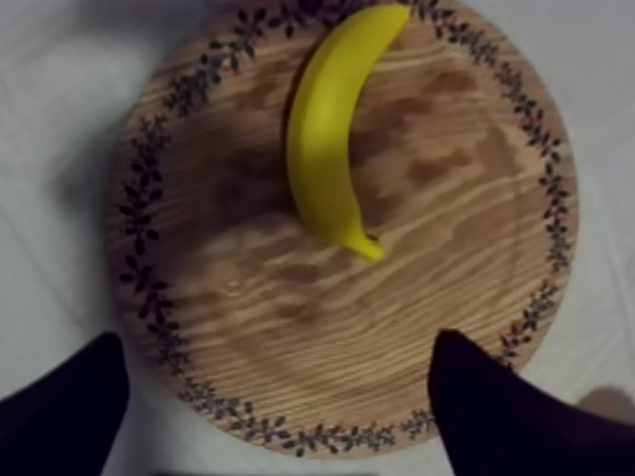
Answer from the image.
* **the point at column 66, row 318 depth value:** 11 inches
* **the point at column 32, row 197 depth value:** 10 inches
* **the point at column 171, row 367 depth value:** 11 inches
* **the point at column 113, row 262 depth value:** 10 inches
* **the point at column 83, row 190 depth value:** 10 inches
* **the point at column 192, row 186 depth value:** 11 inches
